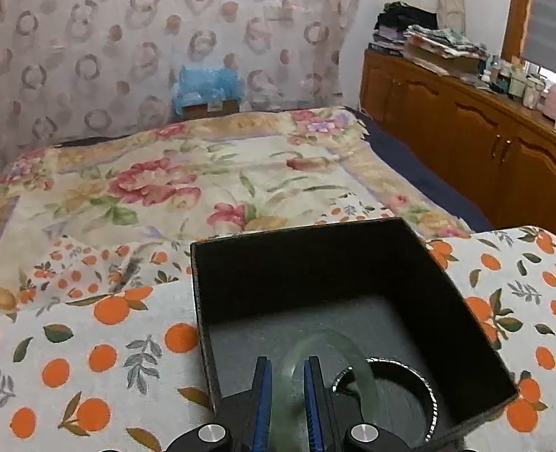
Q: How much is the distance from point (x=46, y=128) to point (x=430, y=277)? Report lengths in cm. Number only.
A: 206.0
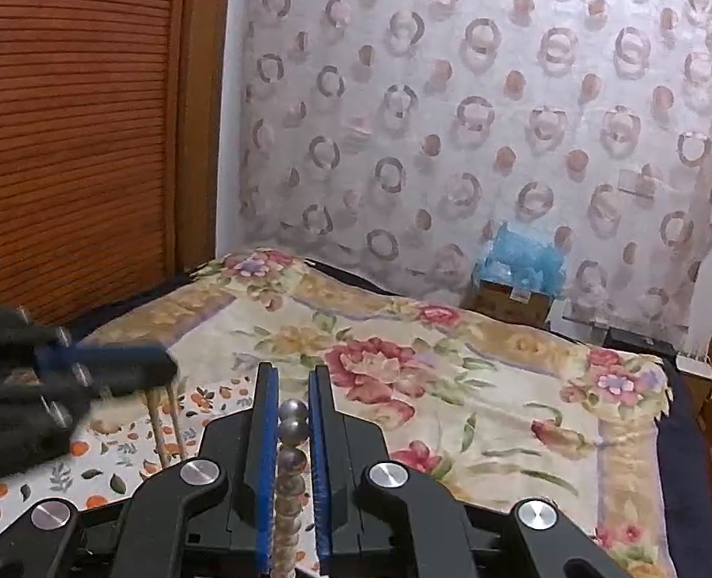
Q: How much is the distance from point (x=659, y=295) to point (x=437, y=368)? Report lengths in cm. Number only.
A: 122.1
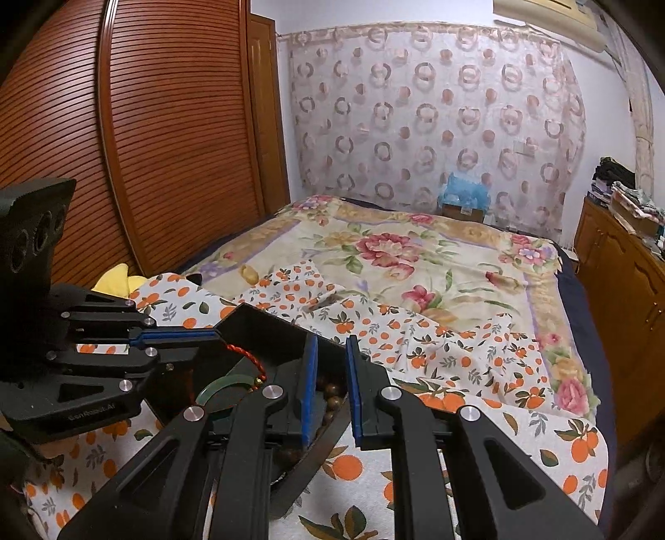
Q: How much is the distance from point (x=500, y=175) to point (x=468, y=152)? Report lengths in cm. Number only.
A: 27.9
